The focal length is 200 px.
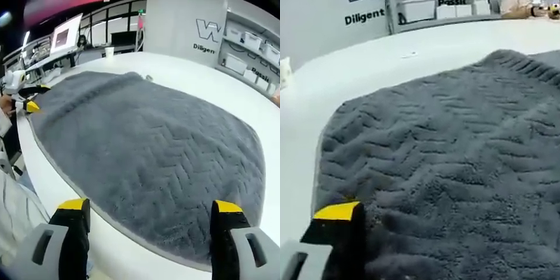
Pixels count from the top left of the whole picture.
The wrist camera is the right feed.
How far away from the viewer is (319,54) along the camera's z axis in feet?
7.442

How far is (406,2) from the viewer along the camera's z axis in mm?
1946

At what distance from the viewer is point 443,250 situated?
0.099m

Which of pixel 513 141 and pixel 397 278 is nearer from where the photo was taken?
pixel 397 278

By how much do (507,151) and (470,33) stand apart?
0.650m

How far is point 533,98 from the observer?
205 mm

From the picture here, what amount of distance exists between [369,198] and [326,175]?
0.194 feet

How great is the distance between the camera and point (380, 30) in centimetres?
237.4

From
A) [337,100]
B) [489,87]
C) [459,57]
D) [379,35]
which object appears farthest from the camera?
[379,35]

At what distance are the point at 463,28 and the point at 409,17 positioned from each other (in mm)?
1610

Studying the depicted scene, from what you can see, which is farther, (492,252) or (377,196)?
(377,196)

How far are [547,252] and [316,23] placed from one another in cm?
286.5

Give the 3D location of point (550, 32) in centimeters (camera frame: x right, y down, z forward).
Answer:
(49.7, -43.0, 58.9)

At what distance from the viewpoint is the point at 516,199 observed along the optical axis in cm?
11.4

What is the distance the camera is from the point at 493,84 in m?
0.252

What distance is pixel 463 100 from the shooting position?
0.232m

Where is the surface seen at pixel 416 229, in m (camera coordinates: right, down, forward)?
(-0.005, 0.054, 0.115)
